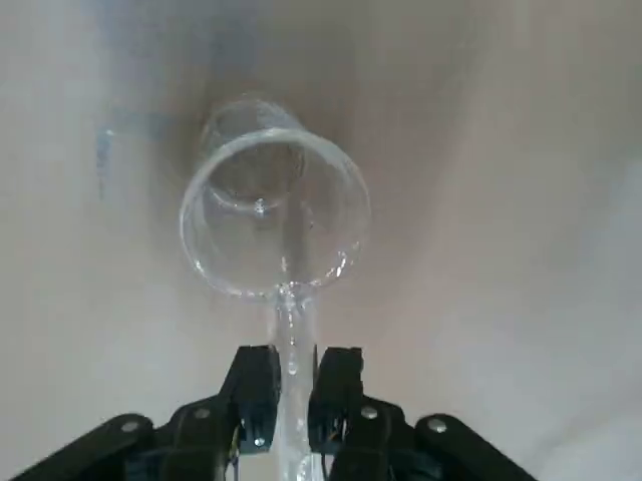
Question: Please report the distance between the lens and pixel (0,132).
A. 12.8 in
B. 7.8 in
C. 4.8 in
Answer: B

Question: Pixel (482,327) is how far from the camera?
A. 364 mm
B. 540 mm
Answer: A

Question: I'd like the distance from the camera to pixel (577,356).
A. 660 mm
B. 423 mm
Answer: B

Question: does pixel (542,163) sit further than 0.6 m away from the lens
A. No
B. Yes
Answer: A

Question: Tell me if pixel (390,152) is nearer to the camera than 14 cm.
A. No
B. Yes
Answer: A

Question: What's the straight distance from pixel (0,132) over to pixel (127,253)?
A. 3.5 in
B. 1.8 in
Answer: A

